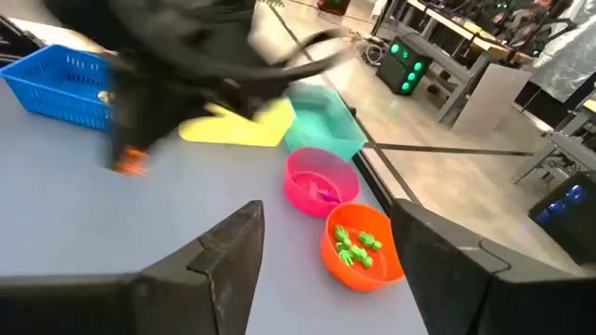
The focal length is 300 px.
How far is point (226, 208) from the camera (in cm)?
40.1
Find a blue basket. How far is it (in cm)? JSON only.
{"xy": [57, 79], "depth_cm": 46.0}
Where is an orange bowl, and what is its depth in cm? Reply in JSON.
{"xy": [358, 218], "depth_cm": 43.6}
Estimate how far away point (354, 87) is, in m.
3.143
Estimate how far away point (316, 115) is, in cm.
66.0
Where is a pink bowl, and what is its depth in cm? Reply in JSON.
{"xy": [321, 182], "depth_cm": 50.2}
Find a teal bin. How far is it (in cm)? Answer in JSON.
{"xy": [326, 129], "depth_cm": 63.3}
